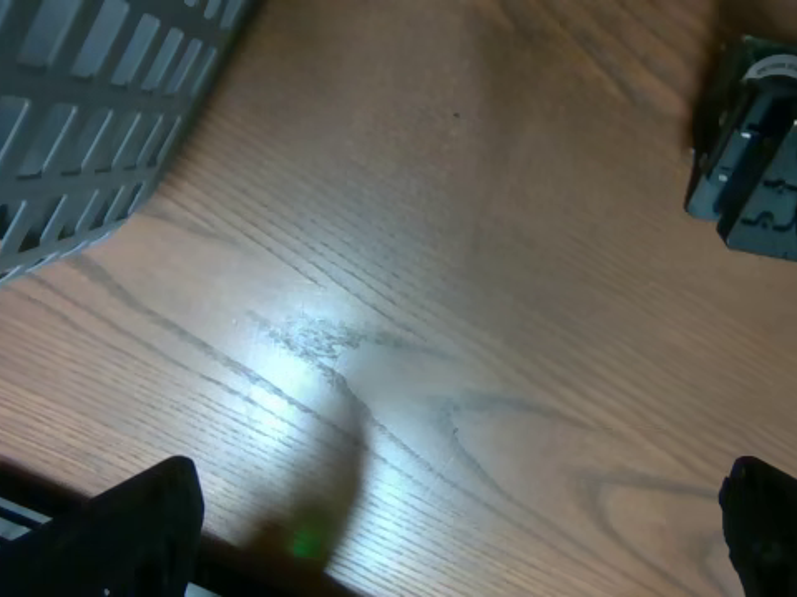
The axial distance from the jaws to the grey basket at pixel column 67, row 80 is 10.0 centimeters.
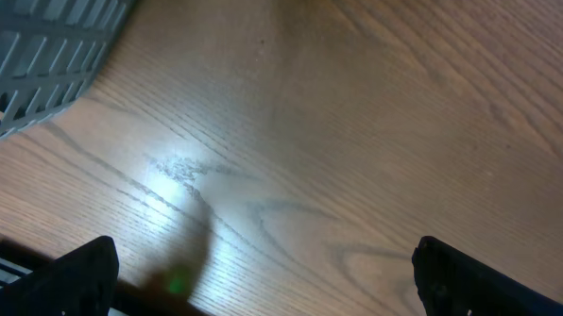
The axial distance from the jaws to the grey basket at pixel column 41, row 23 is 10.1 centimeters.
